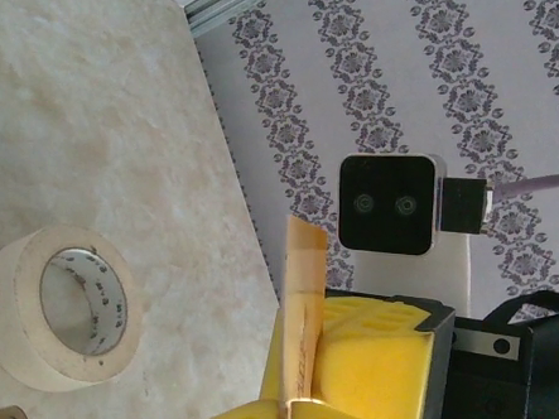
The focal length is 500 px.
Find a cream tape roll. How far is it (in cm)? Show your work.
Location: (22, 341)
Opposite edges: (33, 234), (84, 385)
Apparent span = √((84 − 33)² + (385 − 234)²) = 159 px
True span ≈ 10.7 cm
Depth = focal length × true span ÷ apparent span = 500 × 10.7 ÷ 159 = 33.6 cm
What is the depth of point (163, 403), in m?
0.45
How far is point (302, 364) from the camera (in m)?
0.11
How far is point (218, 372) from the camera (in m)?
0.54
